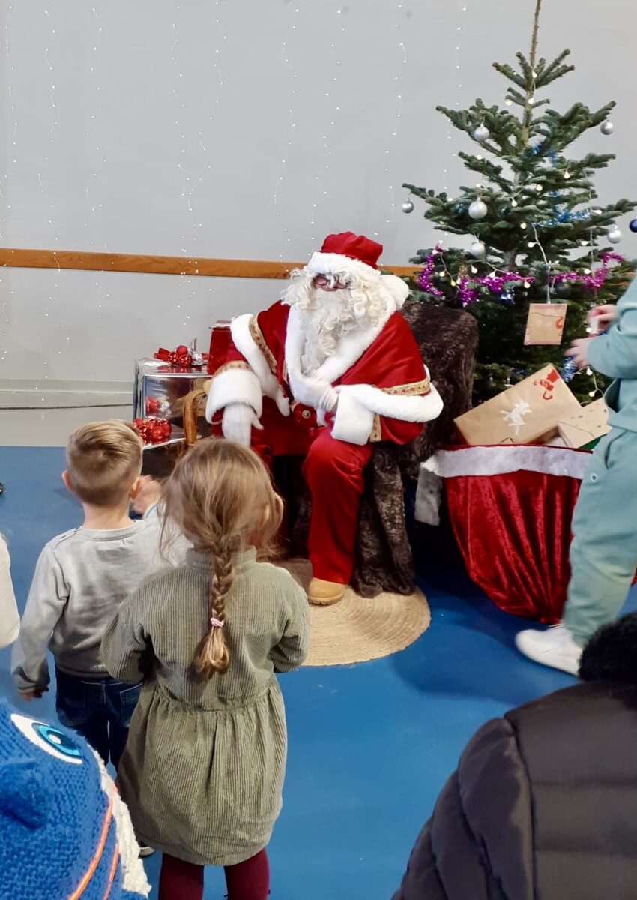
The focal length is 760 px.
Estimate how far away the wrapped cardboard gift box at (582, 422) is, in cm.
289.5
